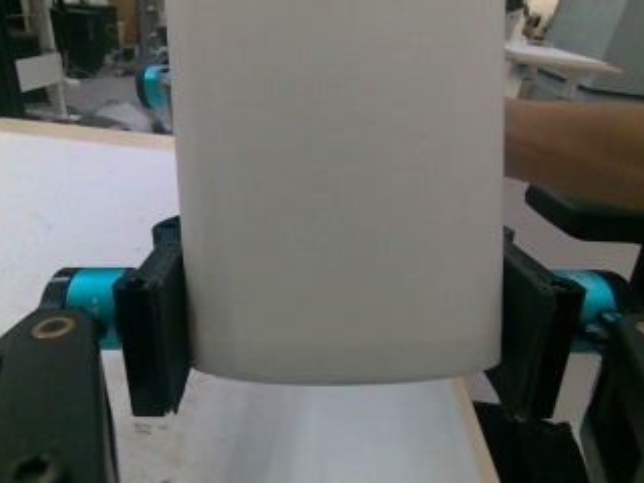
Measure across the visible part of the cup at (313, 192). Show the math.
Real size ≈ 5.7 cm
Endpoints: (180, 192), (502, 192)
Size in the image = 502 - 180 = 322 px
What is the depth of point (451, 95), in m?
0.068
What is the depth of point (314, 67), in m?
0.066
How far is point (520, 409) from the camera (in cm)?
7.6
